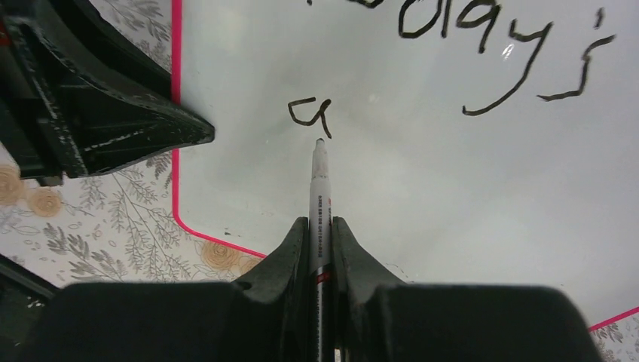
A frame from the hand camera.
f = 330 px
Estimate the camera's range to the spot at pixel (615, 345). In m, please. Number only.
0.395
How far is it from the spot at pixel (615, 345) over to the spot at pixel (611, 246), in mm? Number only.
258
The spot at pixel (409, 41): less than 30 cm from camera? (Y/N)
Y.
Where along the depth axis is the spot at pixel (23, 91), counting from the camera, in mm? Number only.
143
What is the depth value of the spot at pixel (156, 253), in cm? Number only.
32.8
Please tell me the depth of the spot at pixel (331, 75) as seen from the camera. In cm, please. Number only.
18.8
